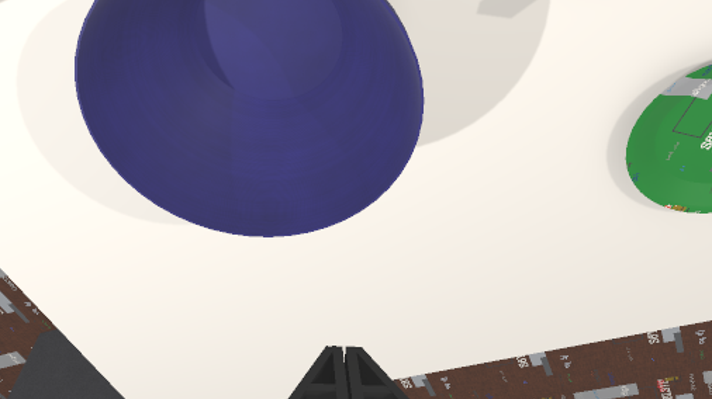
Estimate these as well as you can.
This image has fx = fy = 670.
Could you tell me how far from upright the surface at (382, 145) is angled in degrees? 22°
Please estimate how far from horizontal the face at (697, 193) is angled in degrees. 26°
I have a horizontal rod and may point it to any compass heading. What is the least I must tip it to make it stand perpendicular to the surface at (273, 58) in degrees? 90°
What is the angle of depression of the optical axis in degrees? 50°
